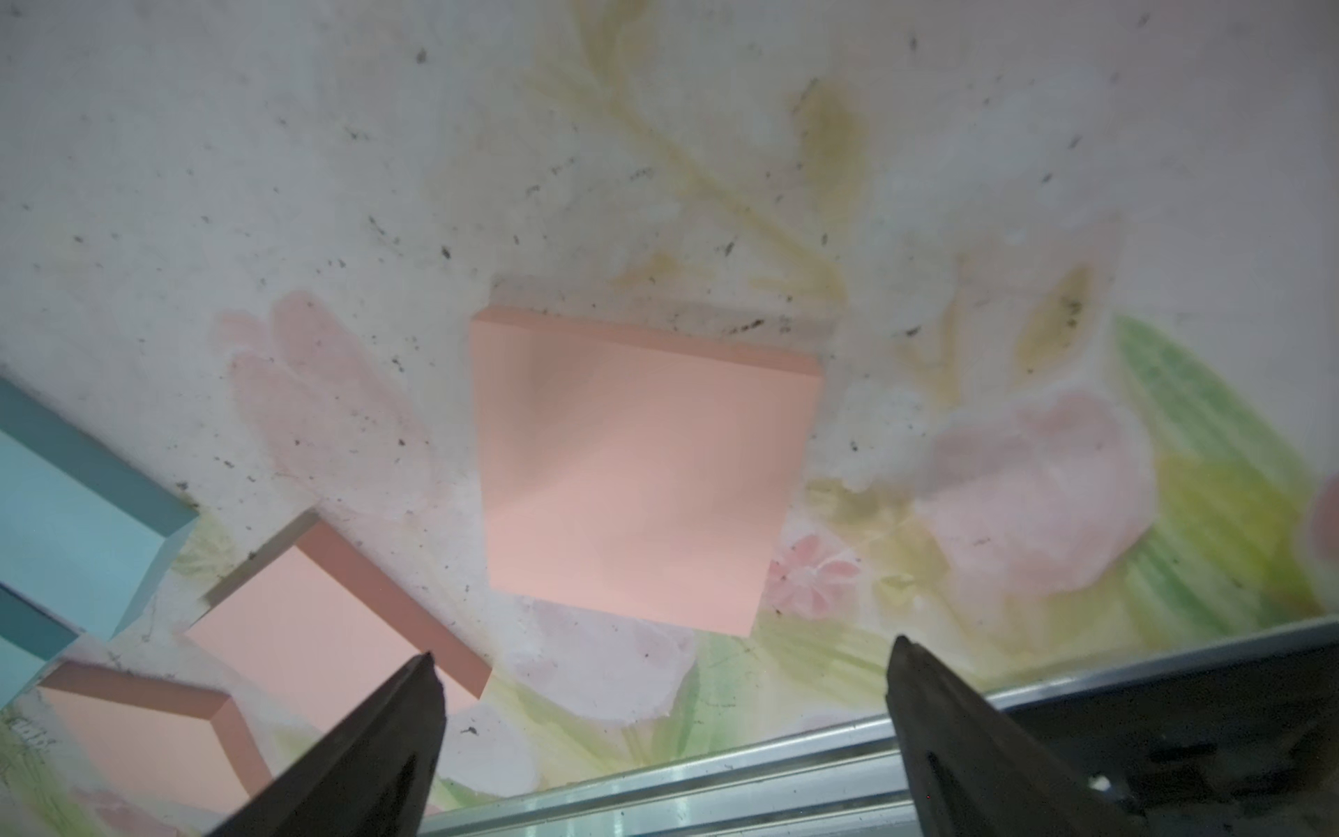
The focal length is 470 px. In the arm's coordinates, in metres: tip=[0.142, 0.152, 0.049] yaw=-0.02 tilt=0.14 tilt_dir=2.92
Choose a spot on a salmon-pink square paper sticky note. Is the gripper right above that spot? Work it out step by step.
Salmon-pink square paper sticky note: pixel (637, 471)
Going straight down, the gripper lands at: (681, 563)
Offset right in the image ≈ -0.011 m
Offset up in the image ≈ 0.027 m
Image right, in the arm's axes = (cos(yaw), sin(yaw)) = (cos(-0.02), sin(-0.02)) = (1.000, -0.020)
Image up, in the arm's axes = (-sin(yaw), cos(yaw)) = (0.020, 1.000)
Move = offset right × image right + offset up × image up = -0.011 × (1.000, -0.020) + 0.027 × (0.020, 1.000) = (-0.010, 0.027) m
New position = tip + move = (0.142, 0.152) + (-0.010, 0.027) = (0.132, 0.179) m
Length of the move = √((-0.010)² + 0.027²) = 0.029 m
Lined up (within 0.02 m)? 0.029 ≥ 0.02, so no
